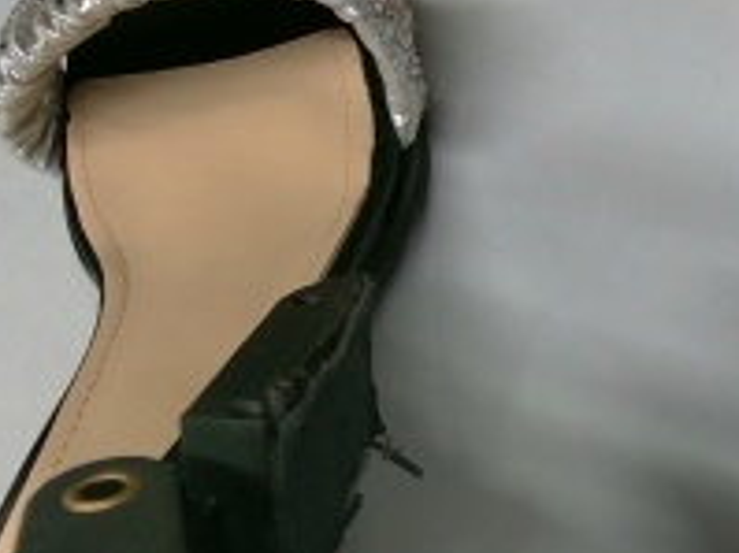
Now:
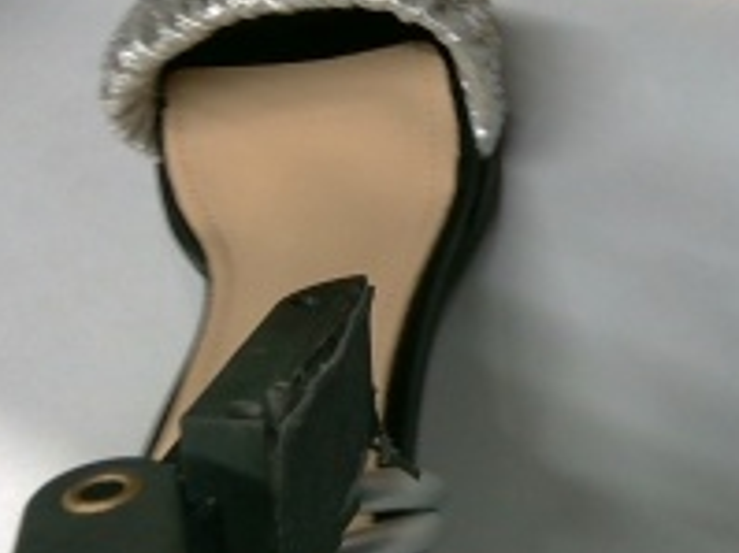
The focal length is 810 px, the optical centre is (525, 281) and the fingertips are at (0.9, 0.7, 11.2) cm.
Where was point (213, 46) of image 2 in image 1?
[105, 48]
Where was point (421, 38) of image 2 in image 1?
[331, 24]
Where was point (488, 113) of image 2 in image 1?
[405, 96]
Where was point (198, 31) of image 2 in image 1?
[75, 28]
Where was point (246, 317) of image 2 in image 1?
[141, 336]
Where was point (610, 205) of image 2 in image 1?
[549, 190]
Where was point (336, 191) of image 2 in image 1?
[243, 195]
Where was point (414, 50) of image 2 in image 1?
[327, 38]
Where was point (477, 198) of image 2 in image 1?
[397, 191]
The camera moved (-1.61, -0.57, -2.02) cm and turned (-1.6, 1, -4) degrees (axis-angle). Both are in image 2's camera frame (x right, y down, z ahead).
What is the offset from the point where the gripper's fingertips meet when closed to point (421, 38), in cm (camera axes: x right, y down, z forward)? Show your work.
Same point in image 1: (331, 24)
Lens distortion: small
With the camera's turn undone = (331, 24) rotated by (1.6, -1, 4) degrees = (334, -16)
Disparity in x = 334 − 421 = -87 px
Pixels from centre = 334 − 525 = -191 px
Depth = (focal length × move right − pixels from centre × move ahead) ÷ disparity = (810 × (-1.61) − (-191) × (-2.02)) ÷ (-87) = (-1304.1 − 385.82) ÷ (-87) = -1689.92 ÷ (-87) = 19.4 cm
Right of the camera = (x − centre x) × depth ÷ focal length = (421 − 525) × 19.4 ÷ 810 = -2.5 cm
Down from the camera = (y − centre y) × depth ÷ focal length = (38 − 281) × 19.4 ÷ 810 = -5.8 cm
Offset = (right, down, depth) − fingertips = (-2.5, -5.8, 19.4) − (0.9, 0.7, 11.2) = (-3.4, -6.5, 8.2) cm
If I closed now, would that point be between the fingertips? no
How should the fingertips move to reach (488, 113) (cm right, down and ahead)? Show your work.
Same point in image 1: (405, 96)
Lens distortion: small
With the camera's turn undone = (405, 96) rotated by (1.6, -1, 4) degrees = (404, 63)
Disparity in x = 404 − 488 = -84 px
Pixels from centre = 404 − 525 = -121 px
Depth = (focal length × move right − pixels from centre × move ahead) ÷ disparity = (810 × (-1.61) − (-121) × (-2.02)) ÷ (-84) = (-1304.1 − 244.42) ÷ (-84) = -1548.52 ÷ (-84) = 18.4 cm
Right of the camera = (x − centre x) × depth ÷ focal length = (488 − 525) × 18.4 ÷ 810 = -0.8 cm
Down from the camera = (y − centre y) × depth ÷ focal length = (113 − 281) × 18.4 ÷ 810 = -3.8 cm
Offset = (right, down, depth) − fingertips = (-0.8, -3.8, 18.4) − (0.9, 0.7, 11.2) = (-1.7, -4.5, 7.2) cm
If I closed now, would that point be between the fingertips? no
